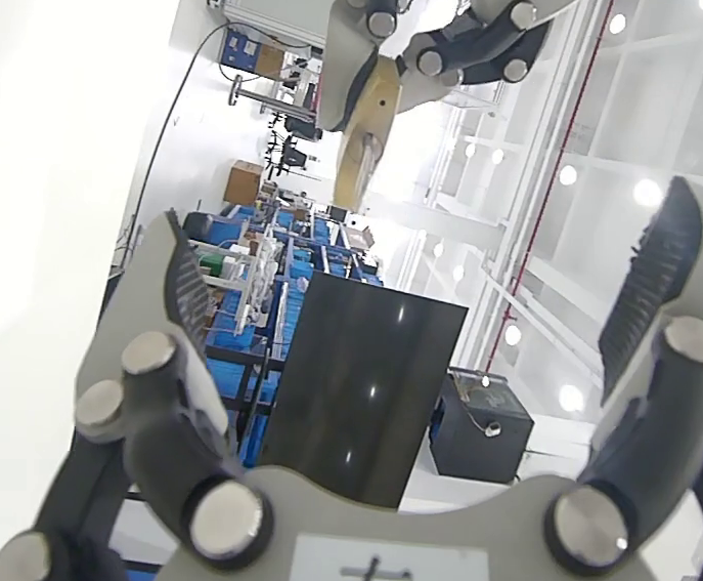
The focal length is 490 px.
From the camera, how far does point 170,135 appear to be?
9.607 ft

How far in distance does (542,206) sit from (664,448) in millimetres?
5667

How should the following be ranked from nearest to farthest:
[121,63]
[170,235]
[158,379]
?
[158,379]
[170,235]
[121,63]

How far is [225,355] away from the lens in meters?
2.492

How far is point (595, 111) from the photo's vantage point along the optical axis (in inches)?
187.76

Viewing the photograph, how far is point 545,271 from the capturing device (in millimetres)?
5130

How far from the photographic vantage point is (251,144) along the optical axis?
5423mm

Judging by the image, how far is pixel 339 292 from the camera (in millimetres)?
2165

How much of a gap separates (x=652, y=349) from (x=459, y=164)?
5.864m

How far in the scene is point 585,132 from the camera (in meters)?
4.873

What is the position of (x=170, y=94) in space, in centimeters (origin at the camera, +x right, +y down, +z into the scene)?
(-101.1, -108.6, 267.9)

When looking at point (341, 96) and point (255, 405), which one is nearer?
point (341, 96)

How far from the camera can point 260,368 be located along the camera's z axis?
8.138ft

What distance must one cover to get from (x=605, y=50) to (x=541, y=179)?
1.534 m

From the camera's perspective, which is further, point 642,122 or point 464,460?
point 642,122

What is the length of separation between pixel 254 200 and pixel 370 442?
140.26 inches

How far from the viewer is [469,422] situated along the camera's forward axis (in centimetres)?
328.1

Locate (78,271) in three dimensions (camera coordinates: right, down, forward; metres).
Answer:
(-0.226, -0.016, 0.427)

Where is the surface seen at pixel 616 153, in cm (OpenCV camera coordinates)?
(269.9, -134.1, 455.2)

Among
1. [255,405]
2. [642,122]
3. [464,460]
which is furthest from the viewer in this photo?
[642,122]

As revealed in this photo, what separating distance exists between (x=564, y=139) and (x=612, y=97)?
651 millimetres

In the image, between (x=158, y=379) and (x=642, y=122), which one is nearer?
(x=158, y=379)

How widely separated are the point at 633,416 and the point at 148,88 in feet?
1.540
